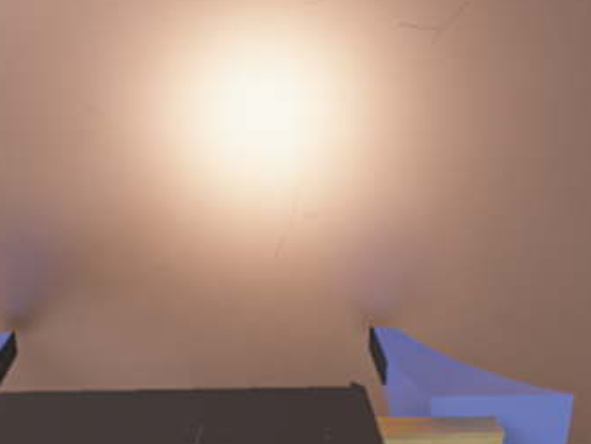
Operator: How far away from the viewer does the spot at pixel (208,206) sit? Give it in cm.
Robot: roughly 17.3 cm
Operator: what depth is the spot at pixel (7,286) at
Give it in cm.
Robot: roughly 17.5 cm
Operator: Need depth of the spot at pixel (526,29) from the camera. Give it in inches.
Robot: roughly 6.5 in
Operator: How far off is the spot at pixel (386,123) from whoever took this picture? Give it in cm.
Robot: roughly 17.0 cm
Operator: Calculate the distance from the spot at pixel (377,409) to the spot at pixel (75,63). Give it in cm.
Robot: roughly 11.8 cm
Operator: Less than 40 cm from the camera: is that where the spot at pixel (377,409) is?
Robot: yep
